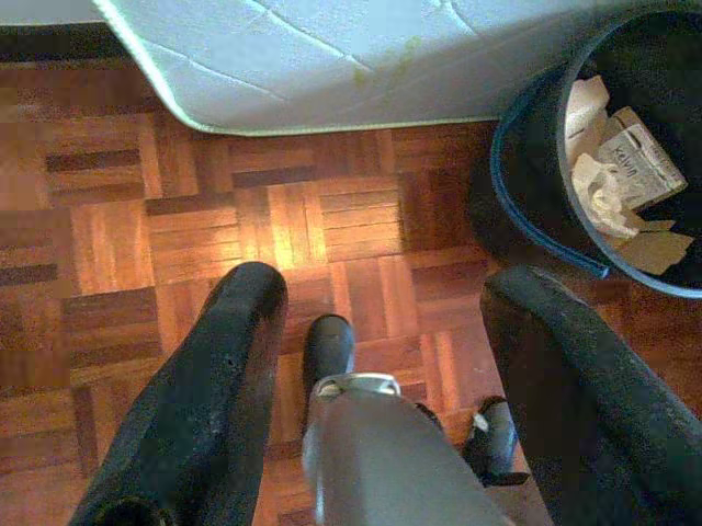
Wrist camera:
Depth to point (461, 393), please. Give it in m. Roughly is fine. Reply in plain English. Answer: Looking through the camera, point (461, 393) is about 0.67 m away.
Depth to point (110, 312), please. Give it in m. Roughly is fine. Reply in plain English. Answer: Looking through the camera, point (110, 312) is about 0.61 m away.
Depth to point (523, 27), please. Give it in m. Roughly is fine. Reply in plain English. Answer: Looking through the camera, point (523, 27) is about 0.44 m away.
